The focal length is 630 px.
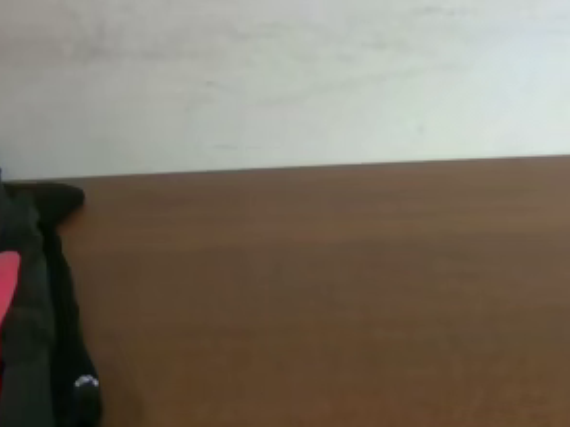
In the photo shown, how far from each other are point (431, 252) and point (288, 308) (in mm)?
126

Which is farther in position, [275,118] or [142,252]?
[275,118]

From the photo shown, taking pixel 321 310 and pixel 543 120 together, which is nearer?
pixel 321 310

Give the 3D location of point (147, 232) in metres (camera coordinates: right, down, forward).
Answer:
(-0.112, 0.016, 0.518)

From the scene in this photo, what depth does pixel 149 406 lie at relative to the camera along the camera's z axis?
1.116 feet

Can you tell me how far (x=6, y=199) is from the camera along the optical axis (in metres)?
0.54

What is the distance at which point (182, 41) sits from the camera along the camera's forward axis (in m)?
0.57

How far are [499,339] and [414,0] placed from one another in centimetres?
32.2

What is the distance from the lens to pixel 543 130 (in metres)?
0.62

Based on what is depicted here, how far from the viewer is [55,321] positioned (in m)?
0.39

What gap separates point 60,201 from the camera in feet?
1.83

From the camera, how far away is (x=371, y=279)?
443mm

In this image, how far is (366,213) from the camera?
1.751 ft

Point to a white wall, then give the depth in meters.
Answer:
(300, 12), 0.564 meters

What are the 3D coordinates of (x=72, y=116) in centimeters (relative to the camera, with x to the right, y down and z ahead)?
(-20.0, -9.1, 60.3)

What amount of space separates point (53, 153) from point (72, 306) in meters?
0.25

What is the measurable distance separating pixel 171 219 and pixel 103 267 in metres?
0.09

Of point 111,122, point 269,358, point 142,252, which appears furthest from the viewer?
point 111,122
